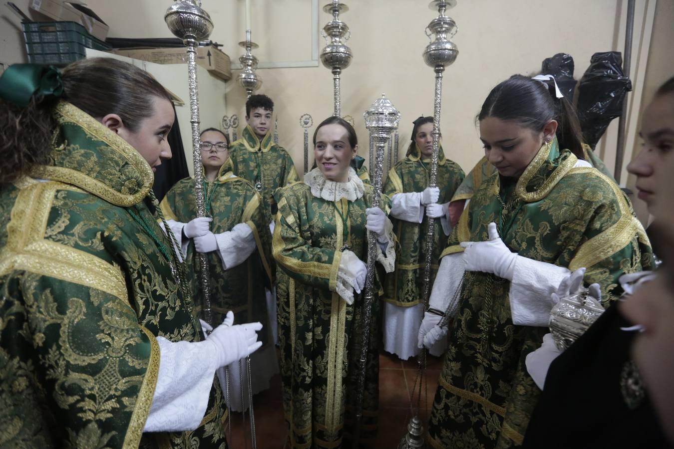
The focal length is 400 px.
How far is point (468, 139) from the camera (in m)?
2.592
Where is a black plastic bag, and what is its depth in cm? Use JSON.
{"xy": [601, 95], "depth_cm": 217.2}
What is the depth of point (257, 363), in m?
1.824
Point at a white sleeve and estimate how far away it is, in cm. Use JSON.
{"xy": [180, 386], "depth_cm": 80.3}
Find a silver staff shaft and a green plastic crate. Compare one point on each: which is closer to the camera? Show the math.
Silver staff shaft: pixel (433, 182), depth ≈ 167.8 cm
Green plastic crate: pixel (58, 42), depth ≈ 217.3 cm
Comparison: 167.8 < 217.3
Closer to the camera: silver staff shaft
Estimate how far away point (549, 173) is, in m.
1.056
